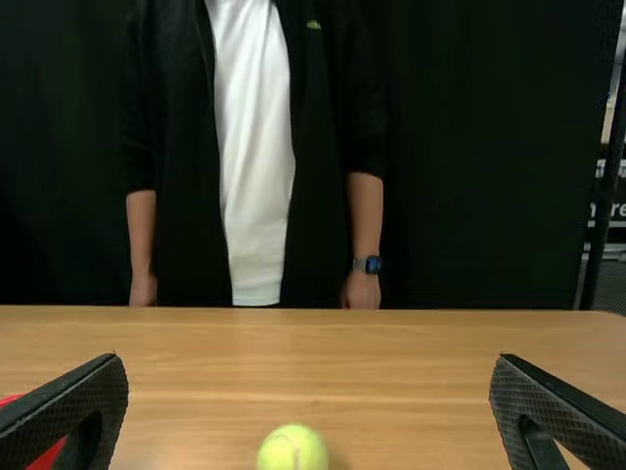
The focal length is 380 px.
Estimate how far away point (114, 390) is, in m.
0.090
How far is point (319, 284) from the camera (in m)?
0.734
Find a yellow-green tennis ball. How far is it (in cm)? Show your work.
Position in the image: (294, 447)
Edge pixels: (260, 447), (325, 447)
Apparent size = 325 - 260 = 65 px
True size ≈ 5.8 cm
Depth = focal length · true size / apparent size = 380 · 5.8 / 65 = 33.9 cm
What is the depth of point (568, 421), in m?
0.066
